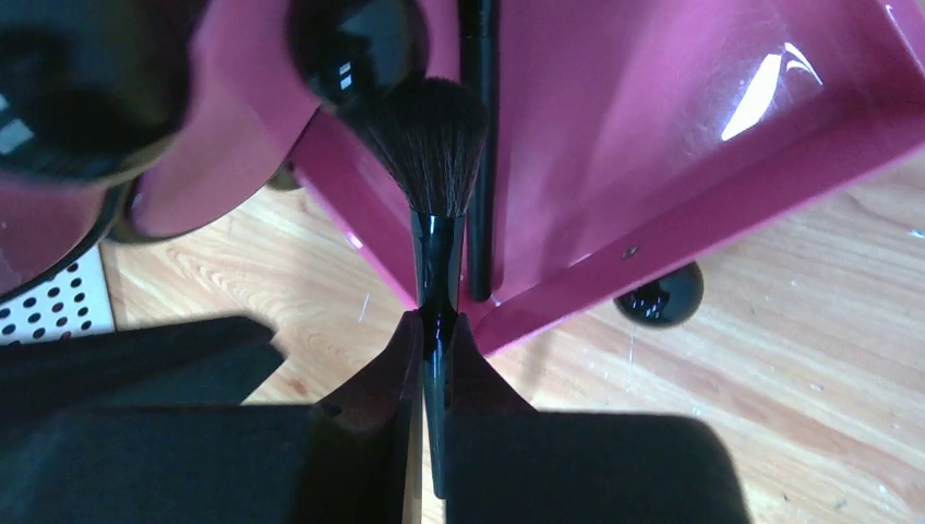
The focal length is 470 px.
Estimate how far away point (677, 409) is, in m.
0.207
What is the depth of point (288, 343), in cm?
31.4
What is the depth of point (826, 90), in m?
0.137
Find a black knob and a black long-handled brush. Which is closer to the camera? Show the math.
Black knob: at (660, 305), depth ≈ 15.6 cm
Black long-handled brush: at (422, 130), depth ≈ 10.4 cm
Compare the depths: 10.4 < 15.6
Answer: black long-handled brush
